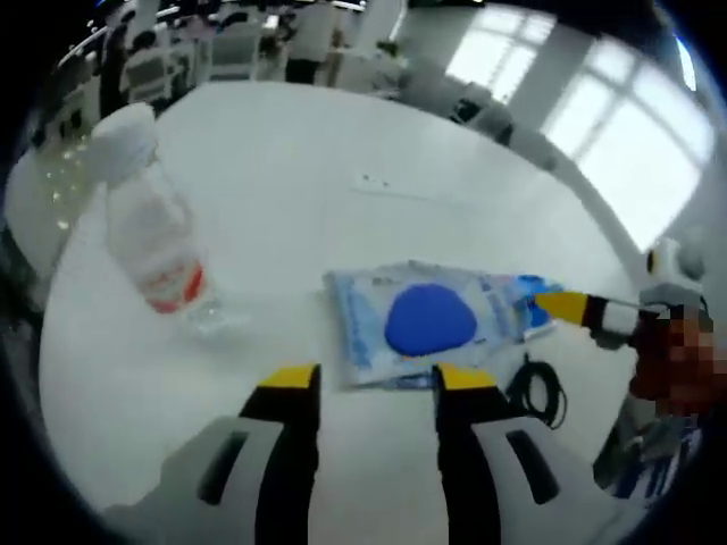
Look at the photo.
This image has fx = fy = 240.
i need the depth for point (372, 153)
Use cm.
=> 42.9
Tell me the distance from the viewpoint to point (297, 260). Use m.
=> 0.242
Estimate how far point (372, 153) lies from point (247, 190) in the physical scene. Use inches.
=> 9.9
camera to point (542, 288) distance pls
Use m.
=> 0.297
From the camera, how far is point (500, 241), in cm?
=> 40.4
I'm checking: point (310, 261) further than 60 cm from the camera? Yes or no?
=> No.
